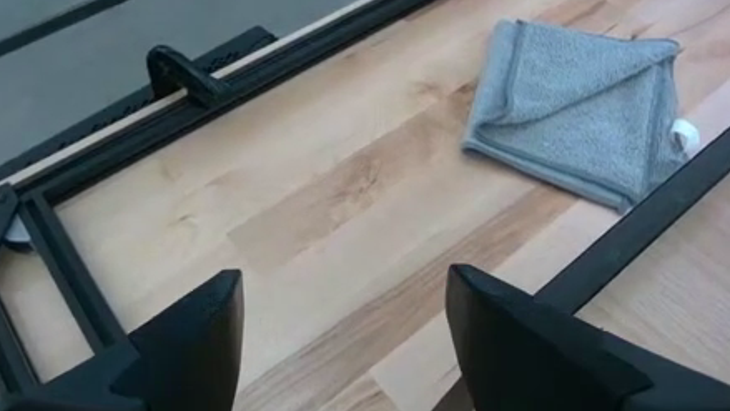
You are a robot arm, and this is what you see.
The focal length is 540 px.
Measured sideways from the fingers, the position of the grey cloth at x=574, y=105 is 0.213 m right.
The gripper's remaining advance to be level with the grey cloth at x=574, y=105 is 0.332 m.
